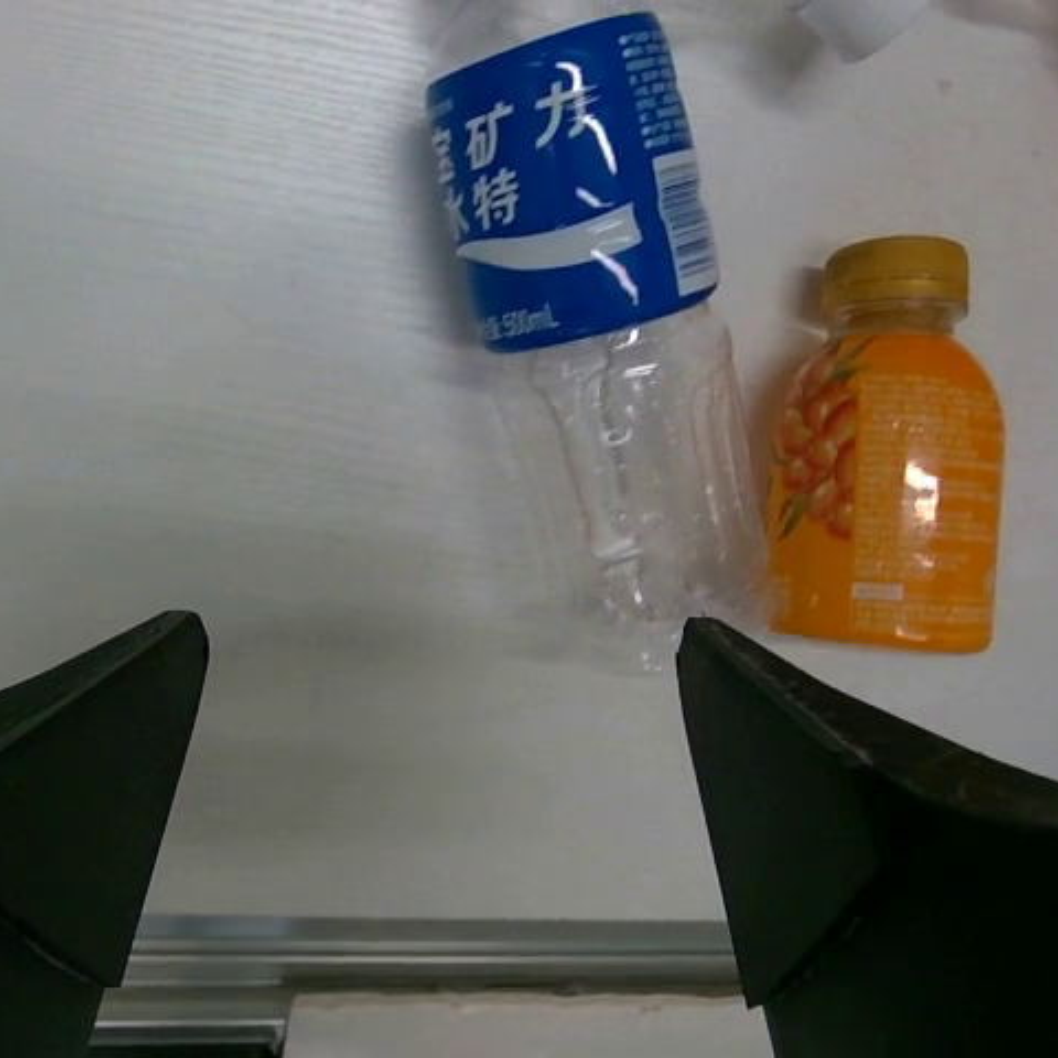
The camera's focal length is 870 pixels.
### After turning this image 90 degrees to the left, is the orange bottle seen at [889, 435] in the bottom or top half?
Top.

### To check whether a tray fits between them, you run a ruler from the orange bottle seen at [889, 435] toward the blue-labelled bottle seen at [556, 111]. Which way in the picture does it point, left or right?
Left.

